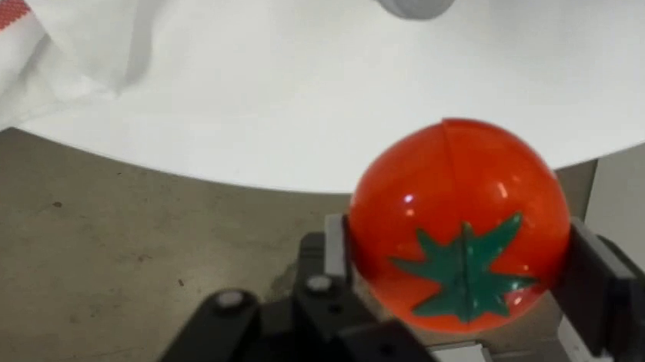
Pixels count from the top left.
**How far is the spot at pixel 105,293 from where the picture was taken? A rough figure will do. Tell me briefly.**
Roughly 135 cm from the viewpoint.

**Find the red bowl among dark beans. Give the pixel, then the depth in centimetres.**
I'd need a view that shows the red bowl among dark beans, and this one doesn't.

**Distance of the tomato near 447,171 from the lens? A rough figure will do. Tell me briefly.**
Roughly 14 cm from the viewpoint.

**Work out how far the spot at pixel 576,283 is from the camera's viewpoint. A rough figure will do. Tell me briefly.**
15 cm or so.

